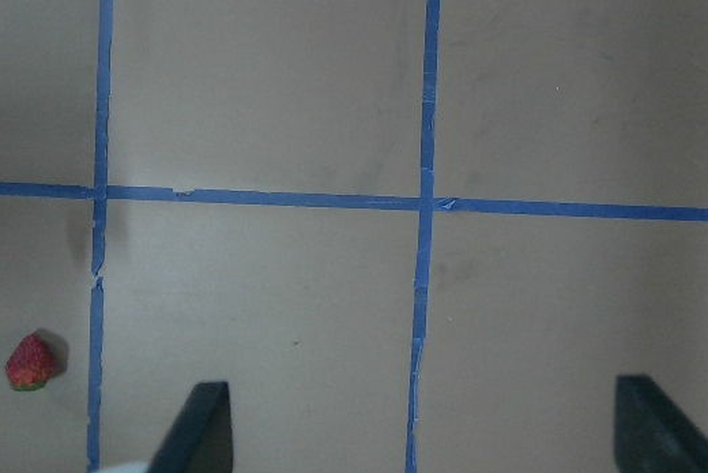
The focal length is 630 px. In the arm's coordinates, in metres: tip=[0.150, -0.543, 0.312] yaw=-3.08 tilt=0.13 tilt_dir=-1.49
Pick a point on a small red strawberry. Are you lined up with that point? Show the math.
Small red strawberry: at (31, 364)
Spot straight below the gripper: (393, 253)
Offset right in the image ≈ -0.266 m
Offset up in the image ≈ -0.074 m
Image right, in the arm's axes = (cos(yaw), sin(yaw)) = (cos(-3.08), sin(-3.08)) = (-0.998, -0.062)
Image up, in the arm's axes = (-sin(yaw), cos(yaw)) = (0.062, -0.998)
Move = offset right · image right + offset up · image up = -0.266 · (-0.998, -0.062) + (-0.074) · (0.062, -0.998) = (0.261, 0.090) m
Target = tip + move = (0.150, -0.543) + (0.261, 0.090) = (0.411, -0.453) m
Length of the move = √(0.261² + 0.090²) = 0.276 m
Lined up (within 0.02 m)? 0.276 ≥ 0.02, so no
